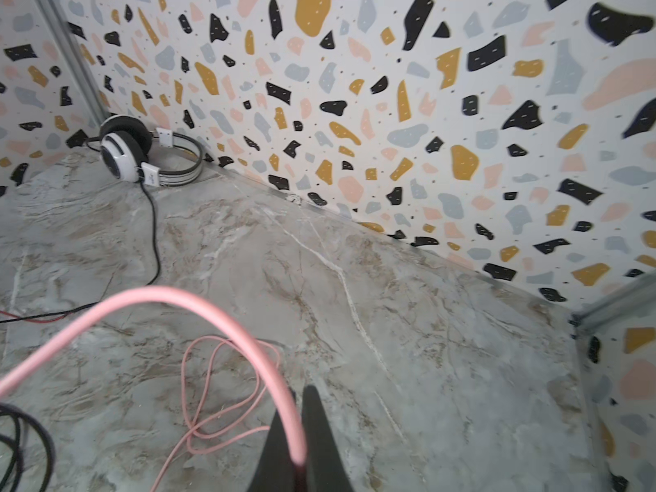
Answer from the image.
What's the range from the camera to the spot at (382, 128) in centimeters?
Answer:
The spot at (382, 128) has a depth from the camera of 49 cm.
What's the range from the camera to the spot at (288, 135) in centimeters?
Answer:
The spot at (288, 135) has a depth from the camera of 56 cm.
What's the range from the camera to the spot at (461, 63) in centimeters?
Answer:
The spot at (461, 63) has a depth from the camera of 39 cm.
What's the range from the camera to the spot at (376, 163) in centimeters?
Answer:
The spot at (376, 163) has a depth from the camera of 53 cm.
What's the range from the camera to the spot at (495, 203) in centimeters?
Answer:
The spot at (495, 203) has a depth from the camera of 51 cm.
